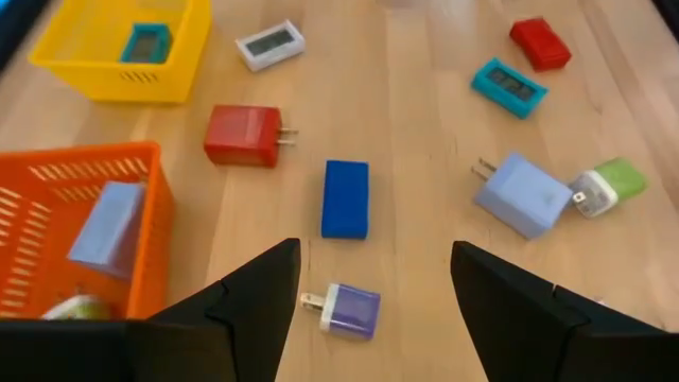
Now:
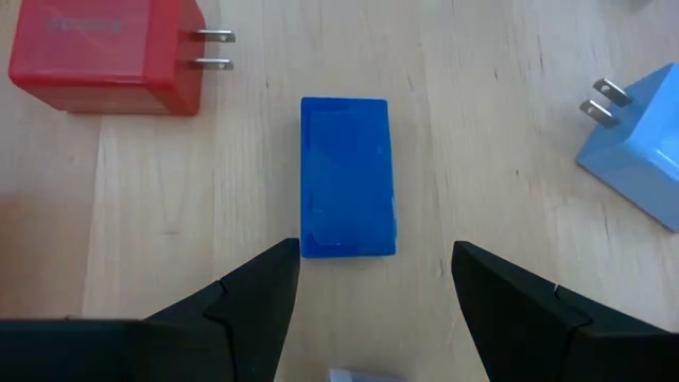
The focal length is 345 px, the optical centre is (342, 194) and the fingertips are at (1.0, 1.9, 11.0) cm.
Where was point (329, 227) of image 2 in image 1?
[334, 223]
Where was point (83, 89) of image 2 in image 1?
[230, 152]
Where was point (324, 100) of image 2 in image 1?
[337, 162]
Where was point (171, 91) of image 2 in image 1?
[268, 154]
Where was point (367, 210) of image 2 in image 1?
[353, 214]
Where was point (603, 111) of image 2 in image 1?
[480, 173]
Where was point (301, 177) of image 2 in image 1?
[323, 197]
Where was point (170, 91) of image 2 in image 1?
[268, 154]
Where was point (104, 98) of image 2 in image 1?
[236, 156]
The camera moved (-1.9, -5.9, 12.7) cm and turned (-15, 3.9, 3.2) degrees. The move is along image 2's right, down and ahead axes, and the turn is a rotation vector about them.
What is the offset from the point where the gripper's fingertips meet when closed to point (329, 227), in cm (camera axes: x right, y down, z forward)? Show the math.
In image 1: (334, 223)
Lens distortion: small
Without the rotation = (334, 223) rotated by (15, -3.9, -3.2) degrees = (309, 133)
Shift in y = 133 - 227 = -94 px
Pixels from centre = 133 - 194 = -61 px
Depth = (focal length * move down - pixels from centre * move ahead) / shift = (345 * (-5.9) - (-61) * 12.7) / (-94) = (-2035.5 - (-774.7)) / (-94) = -1260.8 / (-94) = 13.4 cm
Right of the camera = (x - centre x) * depth / focal length = (329 - 342) * 13.4 / 345 = -0.5 cm
Down from the camera = (y - centre y) * depth / focal length = (227 - 194) * 13.4 / 345 = 1.3 cm
Offset = (right, down, depth) - fingertips = (-0.5, 1.3, 13.4) - (1.0, 1.9, 11.0) = (-1.5, -0.6, 2.4) cm
Between the fingers? no
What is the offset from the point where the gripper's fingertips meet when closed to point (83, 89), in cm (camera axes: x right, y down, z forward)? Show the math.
In image 1: (230, 152)
Lens distortion: small
Without the rotation = (230, 152) rotated by (15, -3.9, -3.2) degrees = (189, 60)
Shift in x = 189 - 83 = 106 px
Pixels from centre = 189 - 342 = -153 px
Depth = (focal length * move right - pixels from centre * move ahead) / shift = (345 * (-1.9) - (-153) * 12.7) / 106 = (-655.5 - (-1943.1)) / 106 = 1287.6 / 106 = 12.1 cm
Right of the camera = (x - centre x) * depth / focal length = (83 - 342) * 12.1 / 345 = -9.1 cm
Down from the camera = (y - centre y) * depth / focal length = (89 - 194) * 12.1 / 345 = -3.7 cm
Offset = (right, down, depth) - fingertips = (-9.1, -3.7, 12.1) - (1.0, 1.9, 11.0) = (-10.1, -5.6, 1.1) cm
Between the fingers? no
